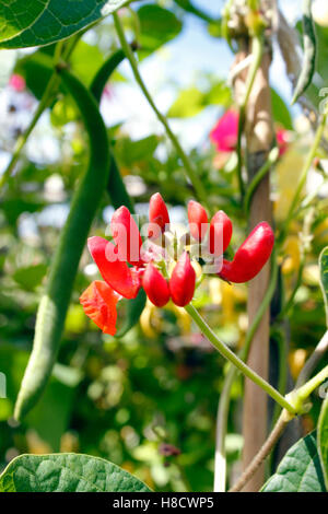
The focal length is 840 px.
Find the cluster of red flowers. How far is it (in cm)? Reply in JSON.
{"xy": [152, 260], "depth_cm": 22.2}
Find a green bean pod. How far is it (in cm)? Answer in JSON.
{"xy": [67, 253], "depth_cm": 28.8}
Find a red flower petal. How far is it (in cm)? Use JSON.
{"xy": [114, 267], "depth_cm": 21.6}
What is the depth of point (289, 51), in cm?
31.1
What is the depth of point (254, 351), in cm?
28.7
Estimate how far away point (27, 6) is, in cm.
24.5
